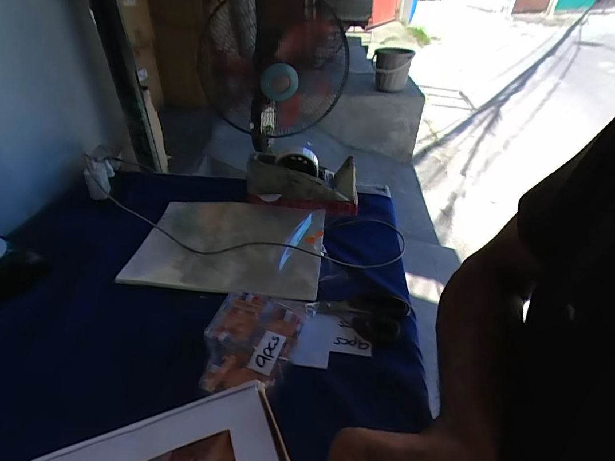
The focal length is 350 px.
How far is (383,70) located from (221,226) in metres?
1.993

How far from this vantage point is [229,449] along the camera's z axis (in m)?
0.252

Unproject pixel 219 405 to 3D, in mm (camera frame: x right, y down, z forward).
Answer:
(-68, 136, 272)

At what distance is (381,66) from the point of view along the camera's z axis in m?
2.196

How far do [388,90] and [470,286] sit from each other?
86.33 inches

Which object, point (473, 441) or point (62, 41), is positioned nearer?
point (473, 441)

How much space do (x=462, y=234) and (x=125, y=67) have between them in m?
1.998

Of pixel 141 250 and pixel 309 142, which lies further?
pixel 309 142

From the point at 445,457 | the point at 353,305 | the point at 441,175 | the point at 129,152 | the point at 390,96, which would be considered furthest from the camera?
the point at 441,175

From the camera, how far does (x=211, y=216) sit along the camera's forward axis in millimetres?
629

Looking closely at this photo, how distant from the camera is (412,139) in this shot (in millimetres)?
2605

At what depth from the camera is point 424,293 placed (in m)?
1.714

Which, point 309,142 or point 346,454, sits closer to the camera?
point 346,454

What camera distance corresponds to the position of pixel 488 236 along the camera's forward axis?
82.32 inches

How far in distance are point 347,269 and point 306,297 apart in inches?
3.17

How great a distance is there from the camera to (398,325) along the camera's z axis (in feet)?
1.537

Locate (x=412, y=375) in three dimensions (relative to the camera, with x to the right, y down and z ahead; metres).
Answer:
(0.126, 0.175, 0.423)

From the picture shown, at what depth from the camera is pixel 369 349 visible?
456 mm

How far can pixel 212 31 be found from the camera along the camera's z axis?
1.810 m

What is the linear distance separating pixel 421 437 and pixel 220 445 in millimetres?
141

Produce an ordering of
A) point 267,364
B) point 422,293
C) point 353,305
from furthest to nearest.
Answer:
1. point 422,293
2. point 353,305
3. point 267,364

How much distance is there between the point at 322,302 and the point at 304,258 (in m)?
0.075

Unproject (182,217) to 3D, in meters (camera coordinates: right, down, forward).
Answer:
(-0.219, -0.023, 0.618)
